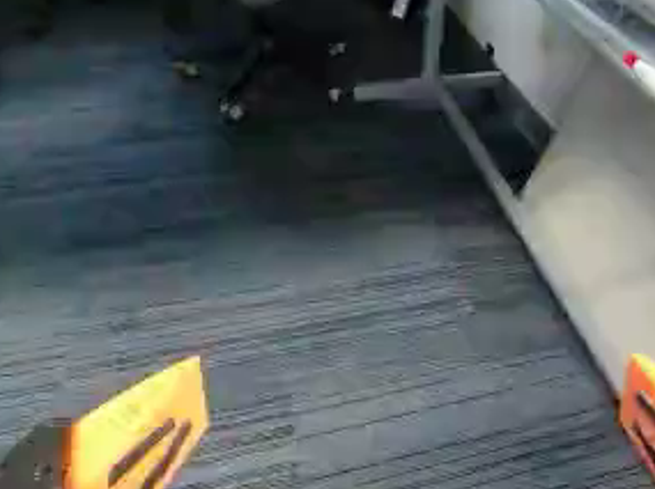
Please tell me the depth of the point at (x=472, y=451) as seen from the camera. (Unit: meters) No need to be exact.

~1.0 m

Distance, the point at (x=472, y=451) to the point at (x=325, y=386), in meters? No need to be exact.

~0.3 m

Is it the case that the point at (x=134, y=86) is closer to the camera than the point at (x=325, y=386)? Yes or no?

no

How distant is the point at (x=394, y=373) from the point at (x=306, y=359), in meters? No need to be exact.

~0.2 m

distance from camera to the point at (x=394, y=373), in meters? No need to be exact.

~1.2 m

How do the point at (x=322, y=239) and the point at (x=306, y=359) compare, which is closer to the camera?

the point at (x=306, y=359)

